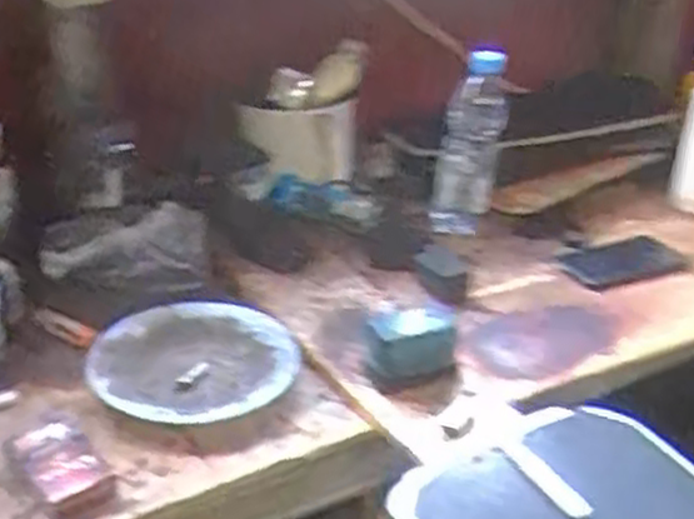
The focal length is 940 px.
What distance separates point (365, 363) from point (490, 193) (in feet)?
1.257

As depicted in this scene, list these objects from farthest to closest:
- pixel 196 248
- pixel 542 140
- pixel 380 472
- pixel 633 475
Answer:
pixel 542 140 > pixel 196 248 > pixel 380 472 > pixel 633 475

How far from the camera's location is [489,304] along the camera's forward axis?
41.49 inches

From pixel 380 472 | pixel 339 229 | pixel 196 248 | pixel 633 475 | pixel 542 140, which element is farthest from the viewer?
pixel 542 140

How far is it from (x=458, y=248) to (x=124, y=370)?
46.0 cm

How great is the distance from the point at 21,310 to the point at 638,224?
2.549ft

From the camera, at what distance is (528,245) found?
1.150 m

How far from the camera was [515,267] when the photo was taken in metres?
1.146

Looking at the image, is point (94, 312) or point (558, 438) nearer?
point (558, 438)

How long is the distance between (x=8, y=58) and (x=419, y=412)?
0.590 metres

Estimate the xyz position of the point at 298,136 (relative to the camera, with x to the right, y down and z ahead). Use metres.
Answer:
(-0.061, -0.154, 1.180)

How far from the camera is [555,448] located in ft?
2.641

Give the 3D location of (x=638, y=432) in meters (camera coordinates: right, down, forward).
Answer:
(0.259, 0.154, 0.842)

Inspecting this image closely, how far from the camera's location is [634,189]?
1307mm

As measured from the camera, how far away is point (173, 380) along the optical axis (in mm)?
891

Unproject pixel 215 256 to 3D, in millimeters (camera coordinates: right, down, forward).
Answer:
(-144, -3, 1032)

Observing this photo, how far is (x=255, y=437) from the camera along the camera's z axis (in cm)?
83.2

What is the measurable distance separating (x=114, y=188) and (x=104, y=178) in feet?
0.054

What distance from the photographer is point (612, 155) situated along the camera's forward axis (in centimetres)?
133.8

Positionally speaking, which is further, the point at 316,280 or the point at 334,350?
the point at 316,280

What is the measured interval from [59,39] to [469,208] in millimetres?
526

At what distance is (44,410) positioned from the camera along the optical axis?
0.844 meters
